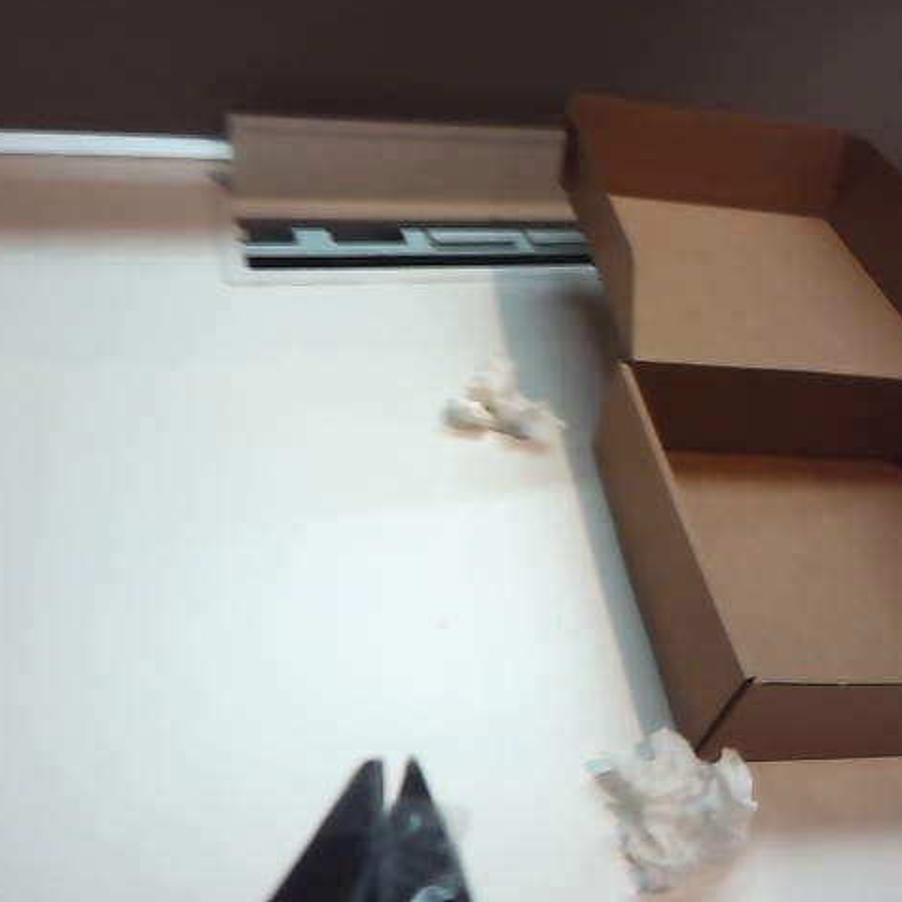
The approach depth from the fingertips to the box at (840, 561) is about 0.302 m.
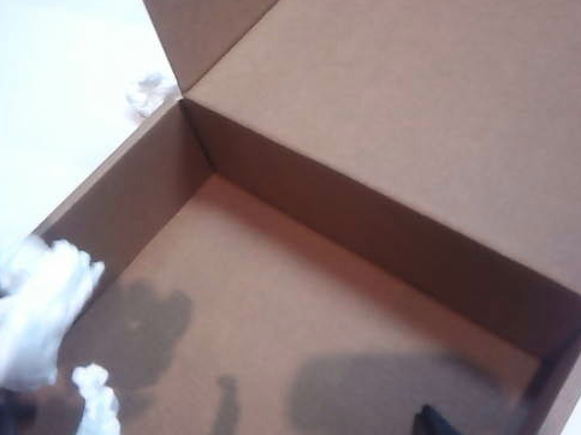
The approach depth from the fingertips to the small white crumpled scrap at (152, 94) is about 0.264 m.
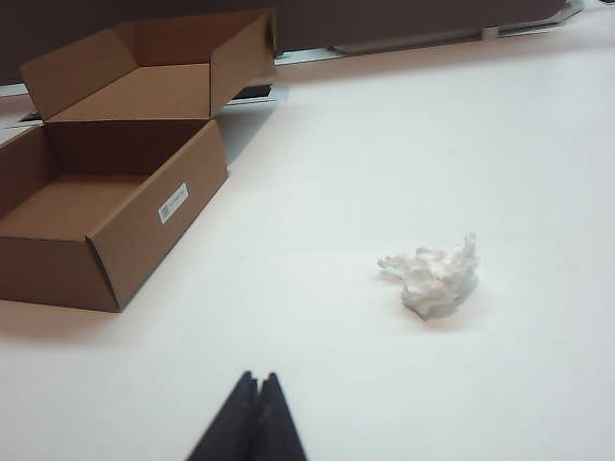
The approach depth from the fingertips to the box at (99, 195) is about 0.338 m.
